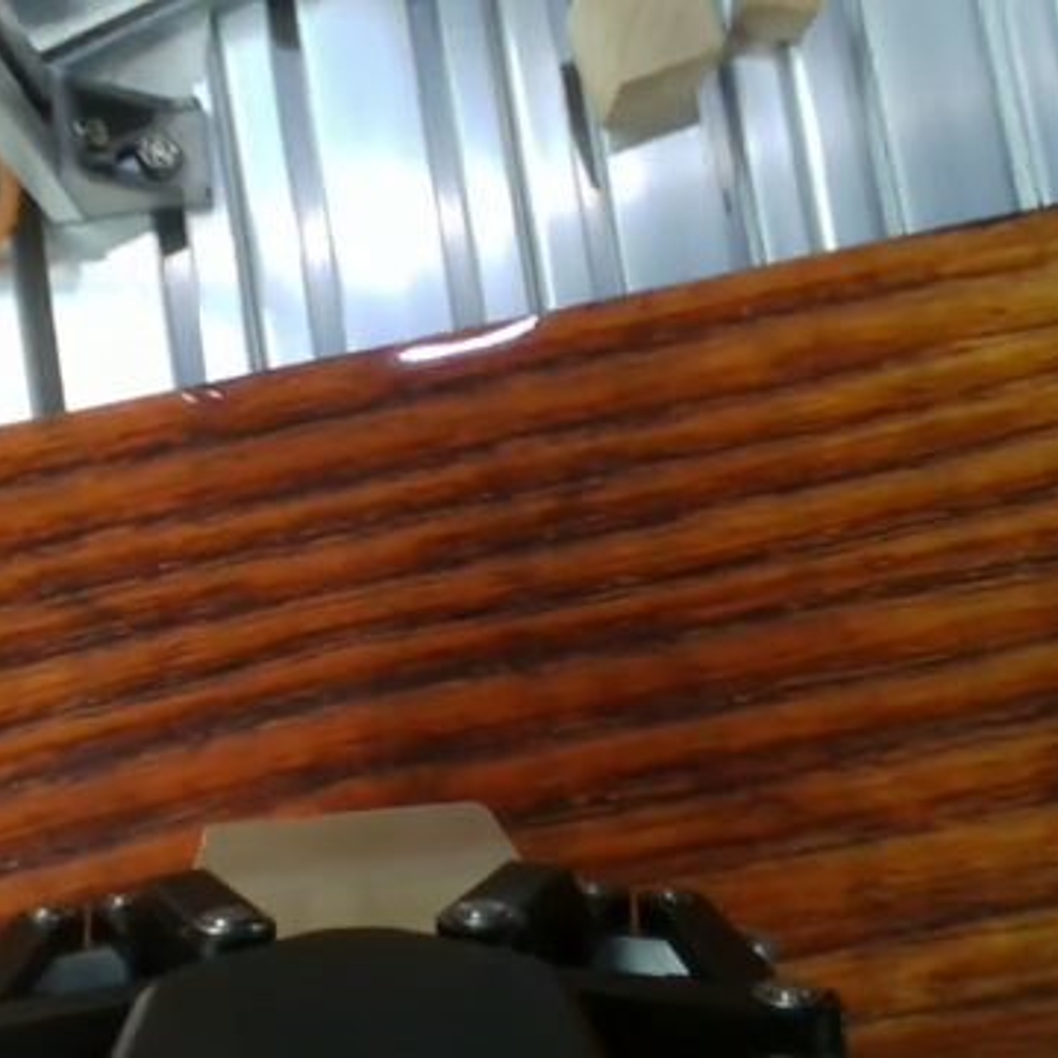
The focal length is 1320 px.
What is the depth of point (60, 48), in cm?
36.5
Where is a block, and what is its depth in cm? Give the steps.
Location: (627, 48)
Edge pixels: (580, 70), (712, 70)
Size in the image = 712 - 580 = 132 px
True size ≈ 3.5 cm
Depth = focal length × true size / size in the image = 1320 × 3.5 / 132 = 35.0 cm
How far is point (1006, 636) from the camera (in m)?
0.363
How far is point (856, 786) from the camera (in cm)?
35.9
